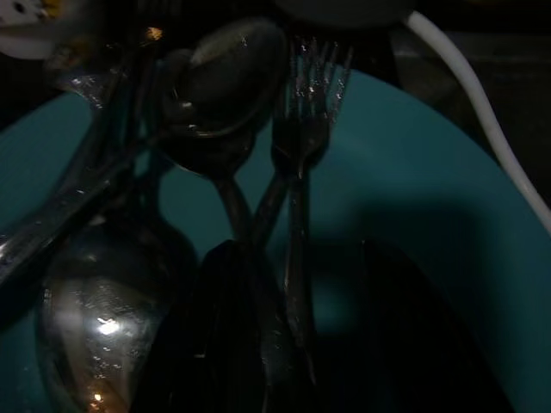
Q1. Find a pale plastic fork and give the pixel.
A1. Pale plastic fork not found

Q2. please estimate depth for the spot at pixel [172, 66]
A2. Around 15.9 cm

Q3. What's the camera depth reading for the cutlery seen at [285, 153]?
A3. Around 14.7 cm

Q4. Point to a spoon, then give the depth in cm.
A4. [228, 78], 15.1 cm

Q5. Quick one: depth of the fork seen at [306, 128]?
A5. Around 15.3 cm

